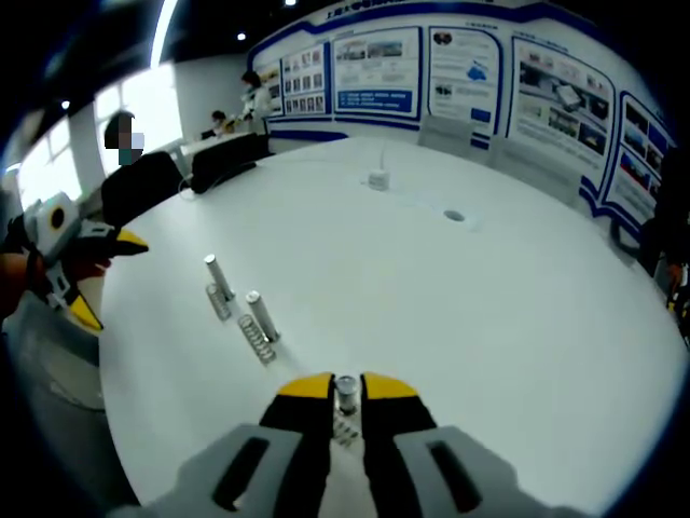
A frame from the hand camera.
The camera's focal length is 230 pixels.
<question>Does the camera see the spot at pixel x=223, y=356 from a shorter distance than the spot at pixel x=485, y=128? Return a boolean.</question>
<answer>true</answer>
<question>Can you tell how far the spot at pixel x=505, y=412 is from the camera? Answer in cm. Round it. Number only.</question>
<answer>13</answer>
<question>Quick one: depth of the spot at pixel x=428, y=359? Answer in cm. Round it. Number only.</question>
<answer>18</answer>
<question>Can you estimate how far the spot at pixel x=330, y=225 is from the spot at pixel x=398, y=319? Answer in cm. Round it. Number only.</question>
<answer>19</answer>
